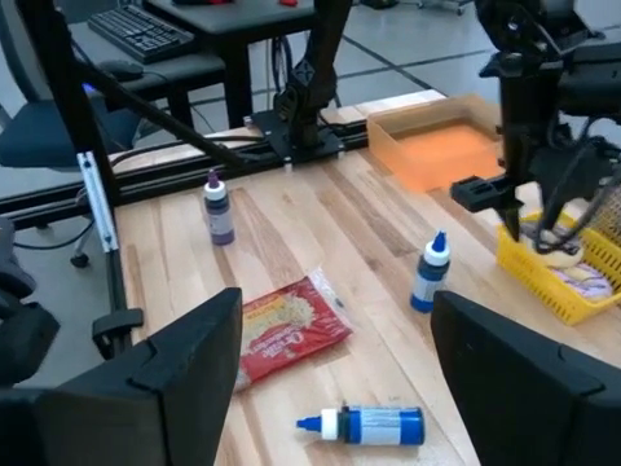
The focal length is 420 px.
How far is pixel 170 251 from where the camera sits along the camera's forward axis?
0.62 meters

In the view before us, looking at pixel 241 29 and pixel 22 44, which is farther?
pixel 22 44

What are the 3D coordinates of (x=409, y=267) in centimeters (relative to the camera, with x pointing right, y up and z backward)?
(13.9, -4.8, -59.4)

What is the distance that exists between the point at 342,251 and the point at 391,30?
4437 mm

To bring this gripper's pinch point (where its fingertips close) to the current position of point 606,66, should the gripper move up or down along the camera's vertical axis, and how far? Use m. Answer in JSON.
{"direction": "up", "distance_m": 0.174}

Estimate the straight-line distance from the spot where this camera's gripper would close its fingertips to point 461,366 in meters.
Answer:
0.03

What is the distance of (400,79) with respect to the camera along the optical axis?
3440mm

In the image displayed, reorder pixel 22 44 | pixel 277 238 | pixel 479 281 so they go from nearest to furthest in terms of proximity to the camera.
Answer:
1. pixel 479 281
2. pixel 277 238
3. pixel 22 44

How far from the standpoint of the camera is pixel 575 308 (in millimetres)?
497

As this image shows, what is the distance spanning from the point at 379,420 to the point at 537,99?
0.36 m

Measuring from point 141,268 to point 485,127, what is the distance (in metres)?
0.71

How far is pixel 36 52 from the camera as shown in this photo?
1.713 feet

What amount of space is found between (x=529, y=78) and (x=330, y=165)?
1.363 feet

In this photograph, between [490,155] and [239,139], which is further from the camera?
[239,139]

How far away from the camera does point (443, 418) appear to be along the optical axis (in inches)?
16.88

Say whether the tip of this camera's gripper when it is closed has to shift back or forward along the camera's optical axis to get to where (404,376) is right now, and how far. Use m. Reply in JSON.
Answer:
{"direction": "forward", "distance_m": 0.357}

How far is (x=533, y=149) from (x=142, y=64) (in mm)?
935

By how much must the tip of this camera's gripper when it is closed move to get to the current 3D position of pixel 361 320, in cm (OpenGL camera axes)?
(5.5, -8.9, -41.4)

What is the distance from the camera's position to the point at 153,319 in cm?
52.5

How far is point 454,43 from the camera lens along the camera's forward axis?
4.08 meters

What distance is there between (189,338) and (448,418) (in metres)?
0.42

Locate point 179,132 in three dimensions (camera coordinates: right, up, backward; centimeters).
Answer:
(-20.7, 15.8, -65.5)

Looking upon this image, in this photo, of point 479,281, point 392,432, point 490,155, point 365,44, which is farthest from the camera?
point 365,44

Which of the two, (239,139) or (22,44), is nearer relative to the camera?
(239,139)

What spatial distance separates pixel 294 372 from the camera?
0.47 meters

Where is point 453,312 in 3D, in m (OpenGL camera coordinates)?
(0.032, -0.018, -0.094)

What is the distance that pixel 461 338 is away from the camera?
9.1 centimetres
